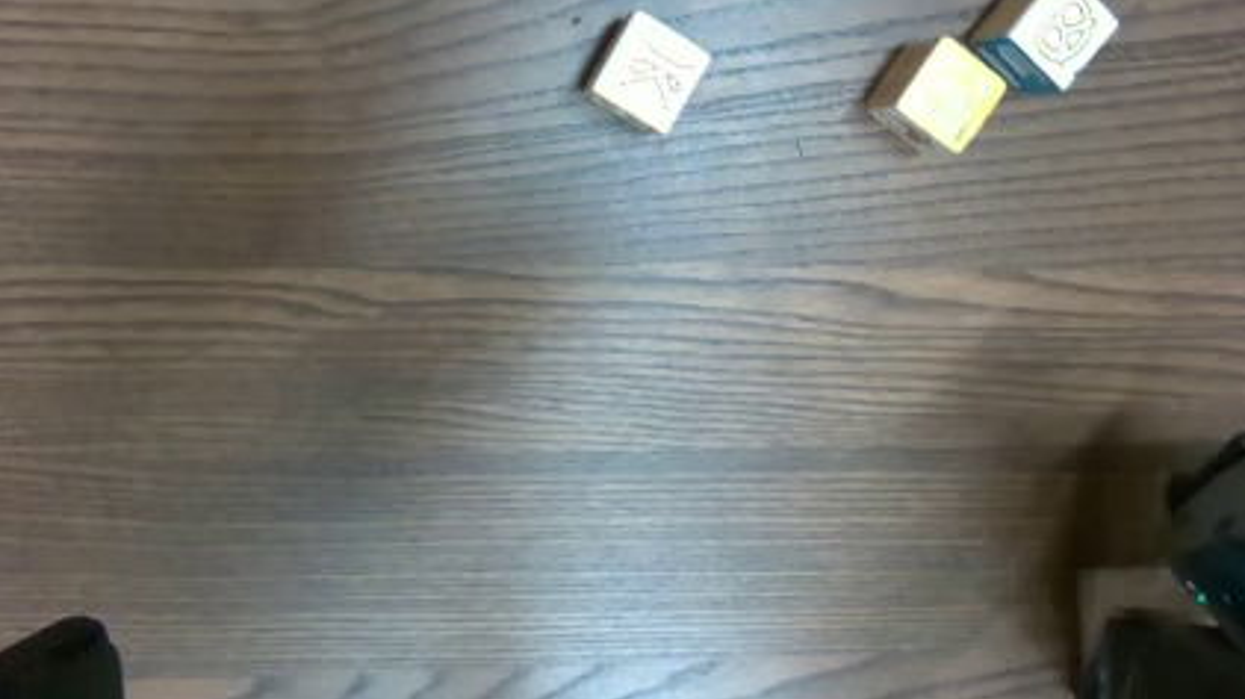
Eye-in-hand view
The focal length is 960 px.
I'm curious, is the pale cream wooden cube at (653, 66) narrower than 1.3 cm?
no

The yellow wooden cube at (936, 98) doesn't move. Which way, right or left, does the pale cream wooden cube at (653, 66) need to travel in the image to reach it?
right

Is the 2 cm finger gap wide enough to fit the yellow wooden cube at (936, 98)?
no

